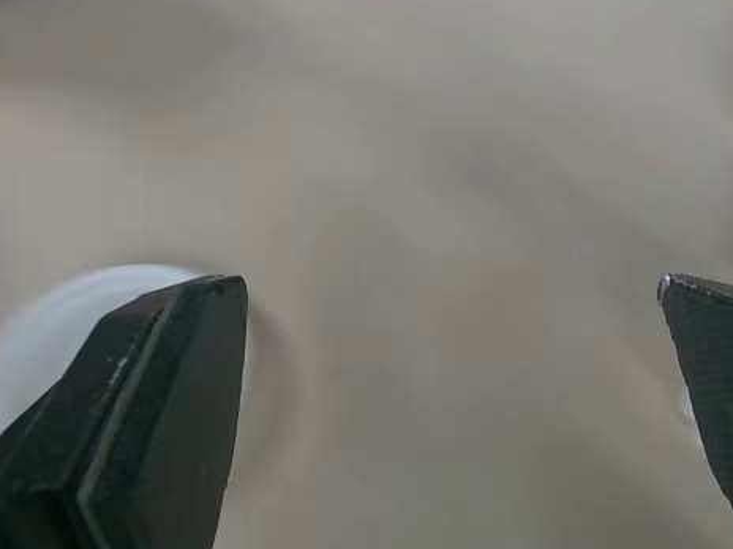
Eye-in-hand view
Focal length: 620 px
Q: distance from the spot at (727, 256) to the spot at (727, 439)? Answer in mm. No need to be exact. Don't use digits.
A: Ninety-four millimetres.
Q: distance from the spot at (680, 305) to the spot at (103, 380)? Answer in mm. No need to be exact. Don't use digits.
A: Eighty millimetres.
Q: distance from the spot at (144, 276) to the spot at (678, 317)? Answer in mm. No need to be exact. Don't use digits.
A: One hundred forty millimetres.
